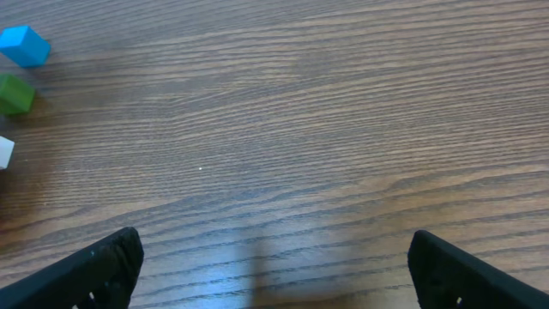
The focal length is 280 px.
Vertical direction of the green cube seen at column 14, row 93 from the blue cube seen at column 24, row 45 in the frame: down
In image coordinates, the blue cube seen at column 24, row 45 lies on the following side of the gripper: left.
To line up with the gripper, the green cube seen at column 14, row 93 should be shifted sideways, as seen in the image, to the right.
